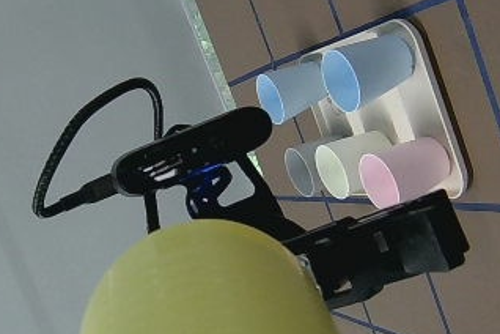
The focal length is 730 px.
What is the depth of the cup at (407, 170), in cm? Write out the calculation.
Physical size ≈ 10.0 cm
Opposite edges: (364, 183), (448, 159)
Size in pixels = √((448 - 364)² + (183 - 159)²) = 87 px
Distance = focal length · physical size / size in pixels = 730 · 10.0 / 87 = 83.9 cm
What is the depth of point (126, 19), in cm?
207.6
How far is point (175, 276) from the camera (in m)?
0.170
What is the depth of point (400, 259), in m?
0.359
